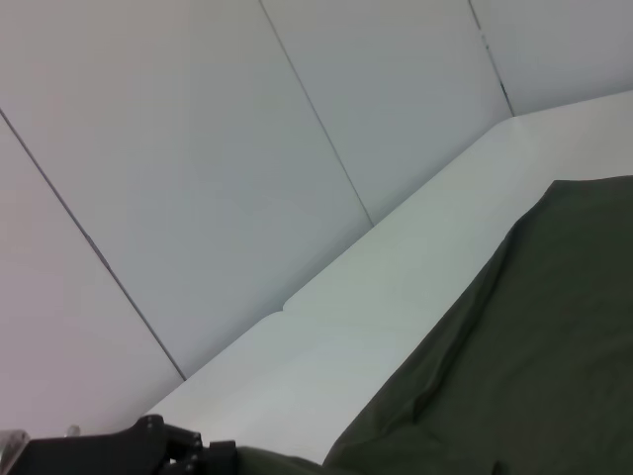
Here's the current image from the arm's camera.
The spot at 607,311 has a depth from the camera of 490 mm.
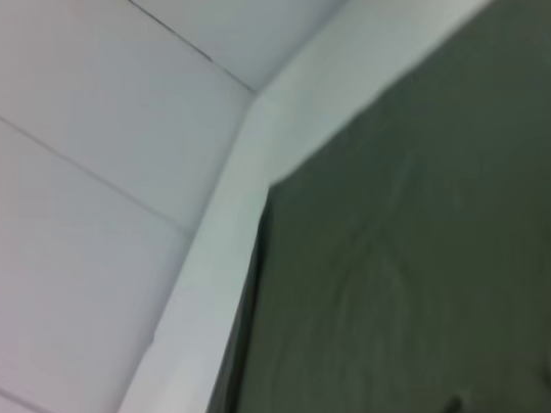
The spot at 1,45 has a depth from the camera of 1089 mm.
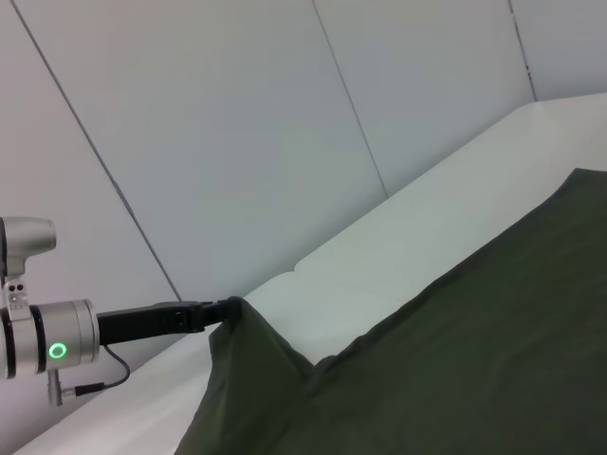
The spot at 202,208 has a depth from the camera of 806 mm.
